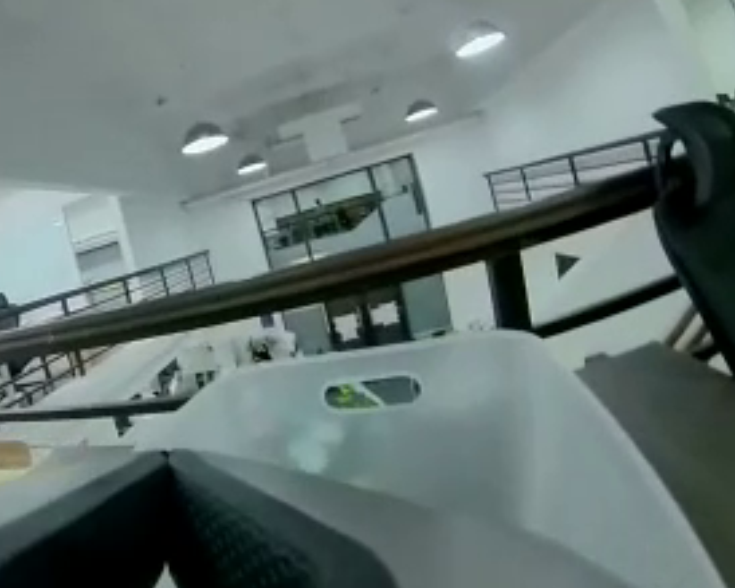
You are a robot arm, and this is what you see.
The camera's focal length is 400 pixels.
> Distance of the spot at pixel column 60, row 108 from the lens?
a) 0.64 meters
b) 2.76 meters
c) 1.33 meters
b) 2.76 meters
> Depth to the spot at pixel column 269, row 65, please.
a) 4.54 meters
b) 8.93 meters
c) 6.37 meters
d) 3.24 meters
a) 4.54 meters
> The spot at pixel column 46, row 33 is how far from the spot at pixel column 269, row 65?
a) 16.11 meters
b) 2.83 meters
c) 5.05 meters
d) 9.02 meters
b) 2.83 meters
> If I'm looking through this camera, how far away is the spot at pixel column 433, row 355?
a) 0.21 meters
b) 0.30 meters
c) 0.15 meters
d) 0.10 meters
b) 0.30 meters
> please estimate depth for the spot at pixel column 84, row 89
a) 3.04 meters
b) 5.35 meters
a) 3.04 meters
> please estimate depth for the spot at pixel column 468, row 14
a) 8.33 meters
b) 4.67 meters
b) 4.67 meters
